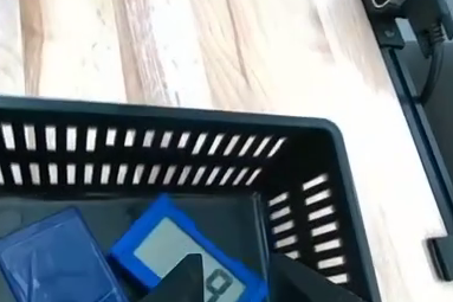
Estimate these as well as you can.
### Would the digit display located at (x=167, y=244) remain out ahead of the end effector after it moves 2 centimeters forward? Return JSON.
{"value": true}

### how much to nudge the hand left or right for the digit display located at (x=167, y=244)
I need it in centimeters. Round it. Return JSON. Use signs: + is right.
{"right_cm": -2}

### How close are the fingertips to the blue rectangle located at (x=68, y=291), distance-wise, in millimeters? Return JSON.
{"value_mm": 67}

